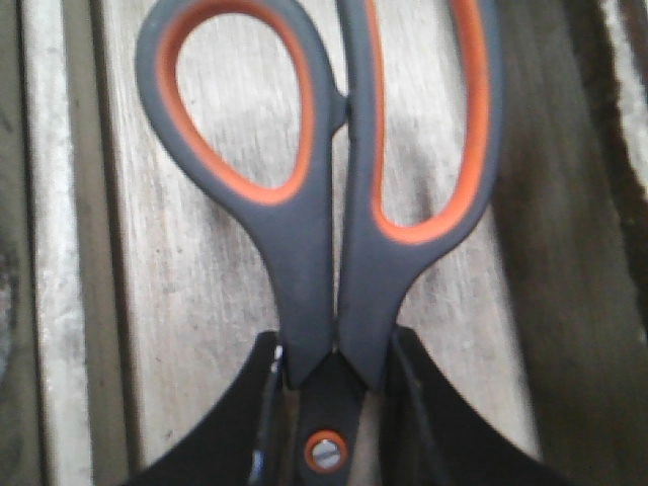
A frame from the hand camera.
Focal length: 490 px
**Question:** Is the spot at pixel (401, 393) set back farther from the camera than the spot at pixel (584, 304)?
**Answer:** no

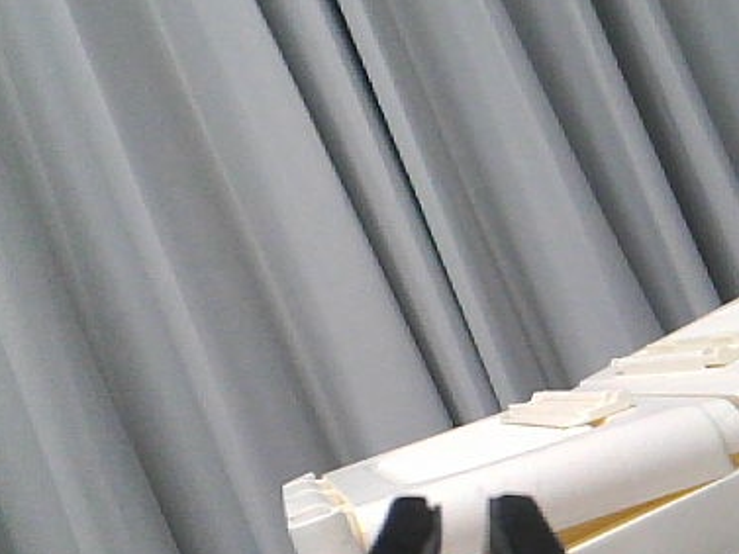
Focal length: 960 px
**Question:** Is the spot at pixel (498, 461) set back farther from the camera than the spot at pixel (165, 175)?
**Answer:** no

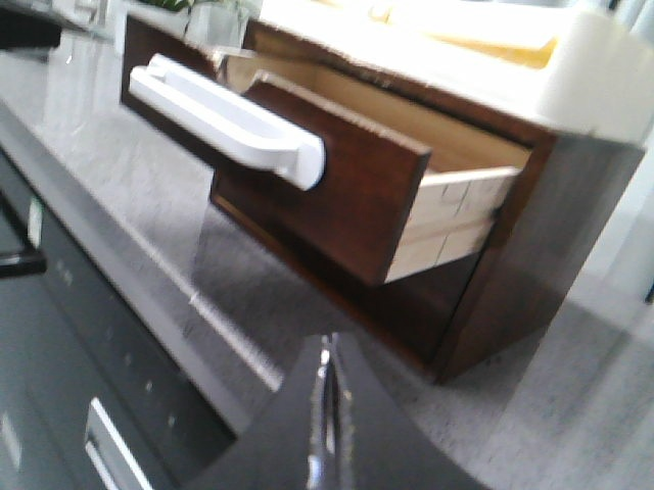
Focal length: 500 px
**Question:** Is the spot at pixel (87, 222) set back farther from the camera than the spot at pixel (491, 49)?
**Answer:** yes

